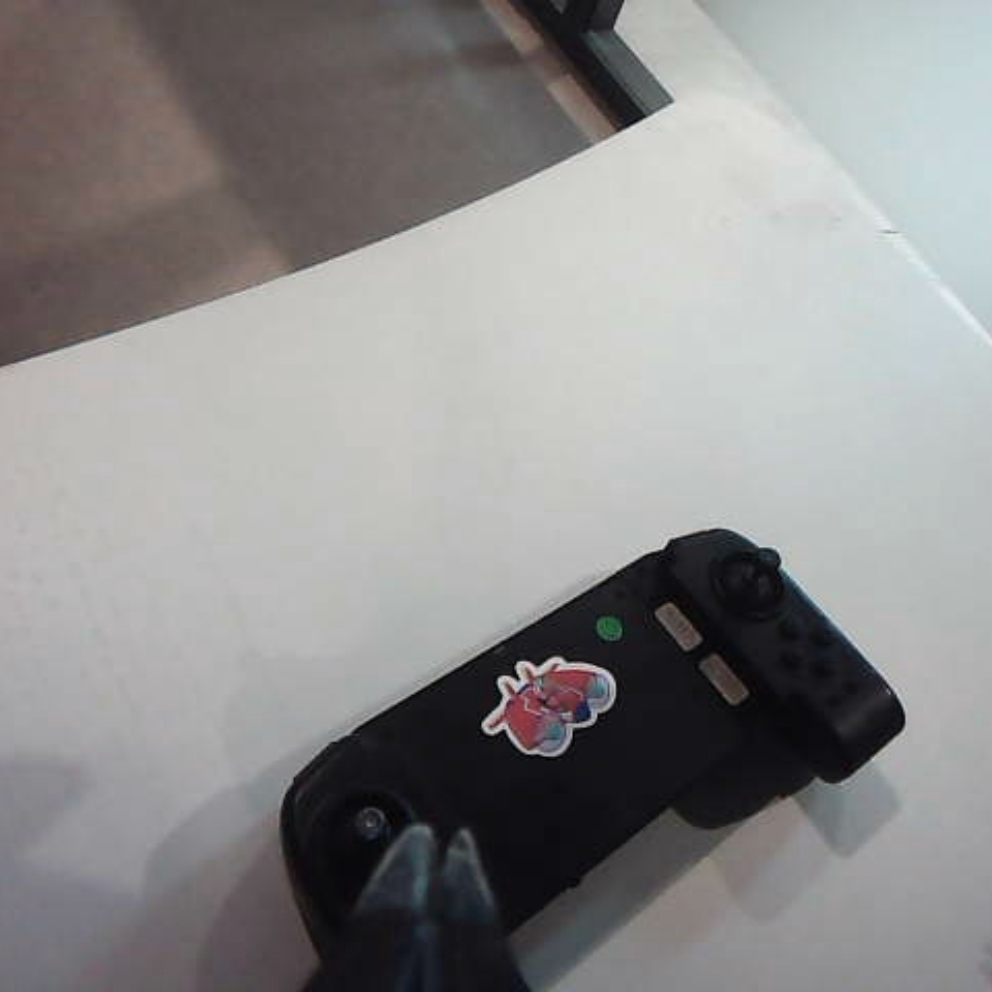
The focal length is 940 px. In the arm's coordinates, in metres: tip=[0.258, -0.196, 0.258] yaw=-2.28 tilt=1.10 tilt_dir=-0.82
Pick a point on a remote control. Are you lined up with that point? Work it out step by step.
Remote control: pixel (592, 734)
Where the gripper would land if lowered vertically: below the image
Gap right in the image ≈ 0.079 m
Gap up in the image ≈ 0.090 m
Image right, in the arm's axes = (cos(yaw), sin(yaw)) = (cos(-2.28), sin(-2.28)) = (-0.651, -0.759)
Image up, in the arm's axes = (-sin(yaw), cos(yaw)) = (0.759, -0.651)
Move = gap right × image right + gap up × image up = 0.079 × (-0.651, -0.759) + 0.090 × (0.759, -0.651) = (0.017, -0.119) m
New position = tip + move = (0.258, -0.196) + (0.017, -0.119) = (0.275, -0.315) m
Distance to move = √(0.017² + (-0.119)²) = 0.120 m
Lined up (within 0.02 m)? 0.120 ≥ 0.02, so no
